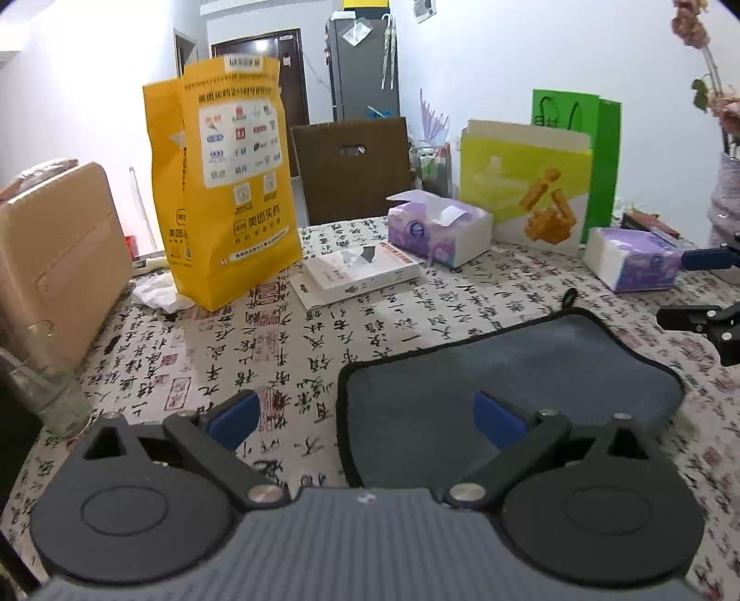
(1) In terms of distance to the camera, which is greater: the yellow bag at (225, 184) or the green bag at (587, 113)?
Solution: The green bag
(2) Check the length of the box at (445, 230). Round it. Write numbers in words.
Solution: Seven inches
(3) Give the depth of the box at (445, 230) relative to the camera. Round it. Write numbers in words.
Solution: Eighteen inches
